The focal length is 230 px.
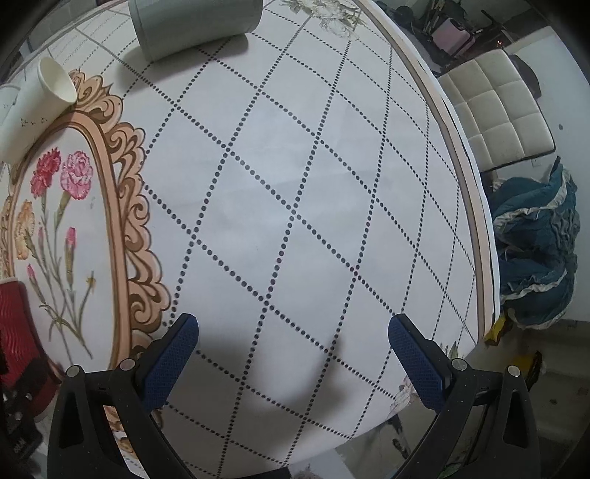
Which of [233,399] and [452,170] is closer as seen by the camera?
[233,399]

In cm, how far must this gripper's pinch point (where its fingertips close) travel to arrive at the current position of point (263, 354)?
4.3

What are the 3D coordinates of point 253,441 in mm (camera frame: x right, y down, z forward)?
(-33, 159, 137)

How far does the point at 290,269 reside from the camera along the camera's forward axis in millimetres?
150

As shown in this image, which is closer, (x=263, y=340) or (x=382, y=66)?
(x=263, y=340)

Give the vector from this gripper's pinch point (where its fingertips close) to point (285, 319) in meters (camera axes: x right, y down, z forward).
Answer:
(-0.006, 0.010, 0.019)

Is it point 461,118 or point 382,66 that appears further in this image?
point 461,118

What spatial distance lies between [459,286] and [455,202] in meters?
0.093

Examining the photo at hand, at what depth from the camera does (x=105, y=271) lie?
11.6 cm

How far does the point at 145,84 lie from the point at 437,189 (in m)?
0.293

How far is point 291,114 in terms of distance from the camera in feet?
0.506

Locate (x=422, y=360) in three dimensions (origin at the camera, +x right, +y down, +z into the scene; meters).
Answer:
(0.051, 0.044, 0.072)

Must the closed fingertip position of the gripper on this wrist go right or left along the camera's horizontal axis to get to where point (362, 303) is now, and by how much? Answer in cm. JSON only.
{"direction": "right", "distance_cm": 5.1}

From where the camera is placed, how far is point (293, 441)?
14.6 cm

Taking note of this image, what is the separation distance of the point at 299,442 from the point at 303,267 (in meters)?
0.158

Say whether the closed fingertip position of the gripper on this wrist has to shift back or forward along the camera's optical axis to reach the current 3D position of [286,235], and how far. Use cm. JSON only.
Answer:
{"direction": "forward", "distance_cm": 2.1}

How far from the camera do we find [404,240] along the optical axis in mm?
177

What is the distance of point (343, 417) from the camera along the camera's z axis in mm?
158

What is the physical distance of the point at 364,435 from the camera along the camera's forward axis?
0.164m

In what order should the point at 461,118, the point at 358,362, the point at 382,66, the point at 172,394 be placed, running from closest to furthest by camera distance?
the point at 172,394 → the point at 358,362 → the point at 382,66 → the point at 461,118

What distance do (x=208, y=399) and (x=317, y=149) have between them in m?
0.203

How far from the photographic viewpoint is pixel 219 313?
0.451 feet

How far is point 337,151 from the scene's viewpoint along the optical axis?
16.3cm

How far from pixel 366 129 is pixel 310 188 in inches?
3.27

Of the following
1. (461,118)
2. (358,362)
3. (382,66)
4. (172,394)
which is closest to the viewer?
(172,394)

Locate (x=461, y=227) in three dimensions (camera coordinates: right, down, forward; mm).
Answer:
(186, -25, 202)

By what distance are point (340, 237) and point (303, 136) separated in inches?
3.18
